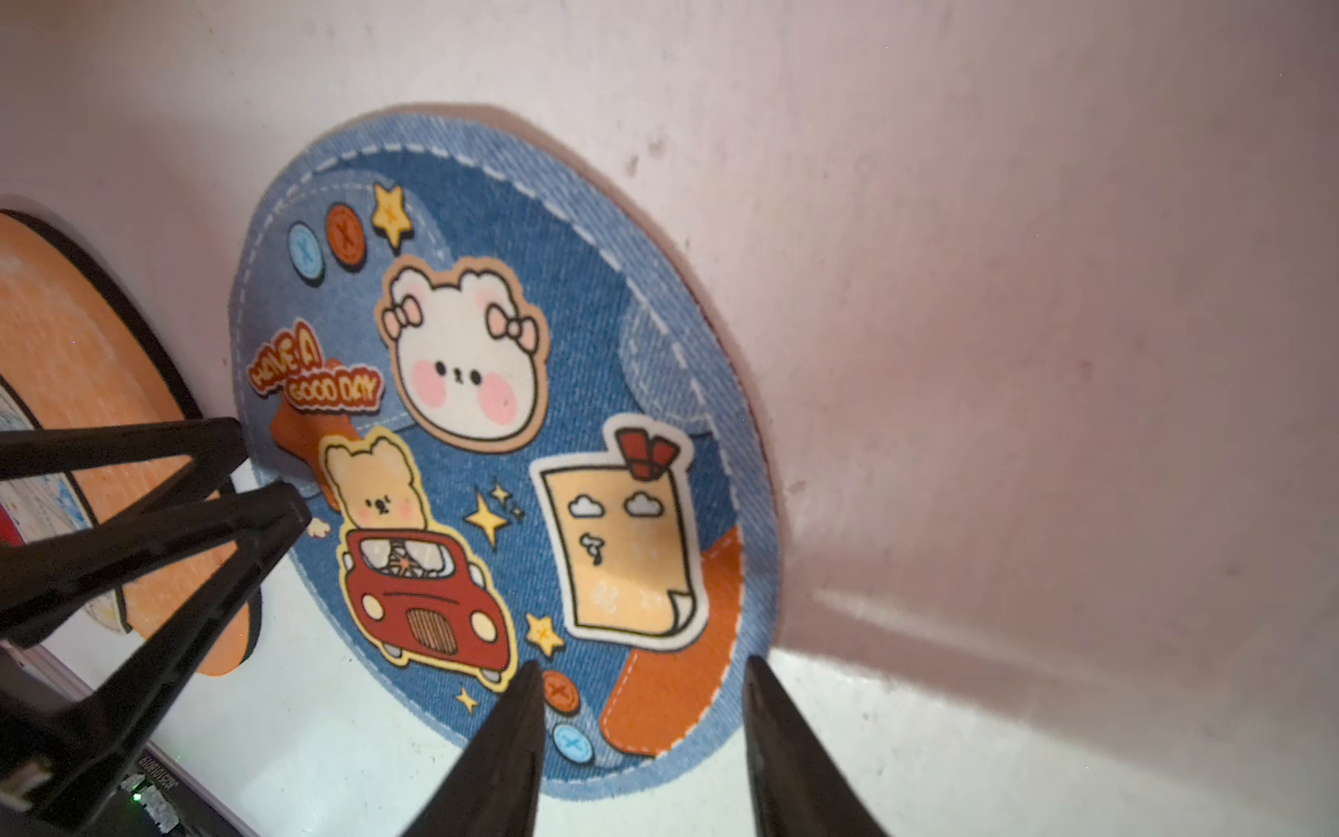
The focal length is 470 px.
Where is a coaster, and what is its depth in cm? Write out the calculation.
Pixel: (490, 396)
Opposite edges: (365, 121), (653, 786)
Span in the image = √((653 − 365)² + (786 − 121)²) = 725 px
Actual span ≈ 17.8 cm
Depth = focal length × actual span ÷ span in the image = 470 × 17.8 ÷ 725 = 11.5 cm
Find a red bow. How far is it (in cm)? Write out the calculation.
Pixel: (648, 455)
Opposite edges: (618, 445), (668, 466)
Span in the image = √((668 − 618)² + (466 − 445)²) = 54 px
Actual span ≈ 1.2 cm
Depth = focal length × actual span ÷ span in the image = 470 × 1.2 ÷ 54 = 10.4 cm
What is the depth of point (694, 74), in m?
0.077
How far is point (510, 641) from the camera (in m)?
0.143
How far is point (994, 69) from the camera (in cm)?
6.3
